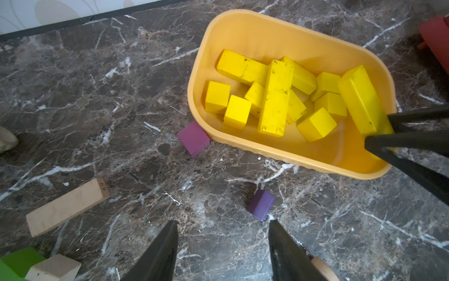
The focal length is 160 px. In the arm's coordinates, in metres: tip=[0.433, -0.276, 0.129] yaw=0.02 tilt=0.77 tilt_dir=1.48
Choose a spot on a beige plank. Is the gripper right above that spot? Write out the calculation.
Beige plank: pixel (78, 200)
Spot straight below the gripper: (213, 208)
Error right in the picture ≈ -0.153 m
Error up in the picture ≈ 0.012 m
Picture right, in the arm's axes = (cos(yaw), sin(yaw)) = (cos(0.02), sin(0.02)) = (1.000, 0.020)
Picture up, in the arm's axes = (-sin(yaw), cos(yaw)) = (-0.020, 1.000)
Move = error right × picture right + error up × picture up = -0.153 × (1.000, 0.020) + 0.012 × (-0.020, 1.000) = (-0.153, 0.009) m
Goal = tip + move = (0.433, -0.276) + (-0.153, 0.009) = (0.280, -0.267) m
Length of the move = √((-0.153)² + 0.009²) = 0.153 m
Lined up (within 0.02 m)? 0.153 ≥ 0.02, so no
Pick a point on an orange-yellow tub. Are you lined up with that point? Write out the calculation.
Orange-yellow tub: pixel (264, 38)
Spot straight below the gripper: (213, 208)
Error right in the picture ≈ 0.067 m
Error up in the picture ≈ 0.213 m
Picture right, in the arm's axes = (cos(yaw), sin(yaw)) = (cos(0.02), sin(0.02)) = (1.000, 0.020)
Picture up, in the arm's axes = (-sin(yaw), cos(yaw)) = (-0.020, 1.000)
Move = error right × picture right + error up × picture up = 0.067 × (1.000, 0.020) + 0.213 × (-0.020, 1.000) = (0.063, 0.214) m
Goal = tip + move = (0.433, -0.276) + (0.063, 0.214) = (0.496, -0.062) m
Length of the move = √(0.063² + 0.214²) = 0.223 m
Lined up (within 0.02 m)? 0.223 ≥ 0.02, so no
